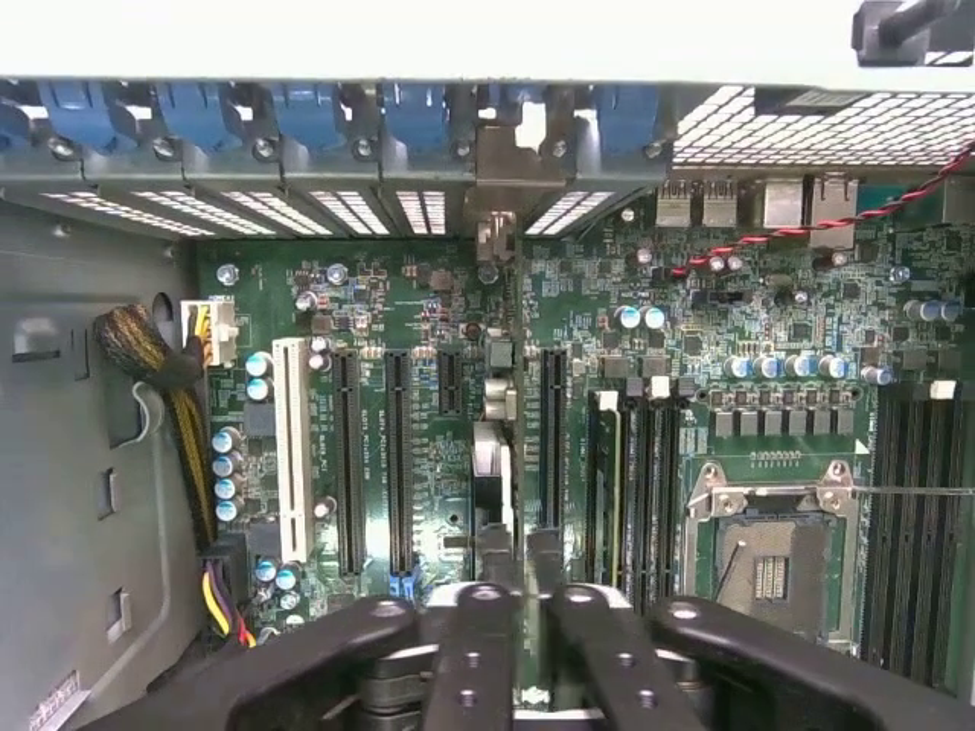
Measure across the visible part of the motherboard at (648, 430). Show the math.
Real size ≈ 31.0 cm
Edges: (210, 397), (951, 454)
Size in the image = √((951 - 210)² + (454 - 397)²) = 743 px
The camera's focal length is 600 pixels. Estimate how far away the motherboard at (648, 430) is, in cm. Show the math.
Depth = focal length · real size / size in the image = 600 · 31.0 / 743 = 25.0 cm
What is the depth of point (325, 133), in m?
0.116
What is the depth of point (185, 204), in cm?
15.4
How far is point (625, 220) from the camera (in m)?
0.227
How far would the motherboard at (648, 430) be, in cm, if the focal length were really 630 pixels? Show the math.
Depth = focal length · real size / size in the image = 630 · 31.0 / 743 = 26.3 cm
